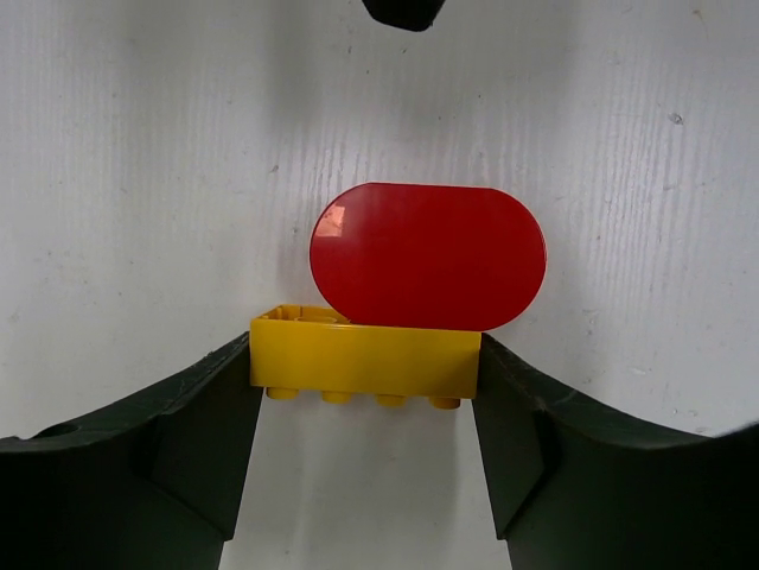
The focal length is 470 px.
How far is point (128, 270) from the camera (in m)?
0.157
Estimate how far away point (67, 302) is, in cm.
15.8
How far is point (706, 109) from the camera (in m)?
0.146
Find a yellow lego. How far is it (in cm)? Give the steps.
Pixel: (304, 347)
Opposite edges: (251, 349), (477, 366)
Size in pixels = √((477 - 251)² + (366 - 349)²) = 227 px
Actual size ≈ 6.2 cm
Distance from the camera = focal length × actual size / size in pixels = 470 × 6.2 / 227 = 12.8 cm
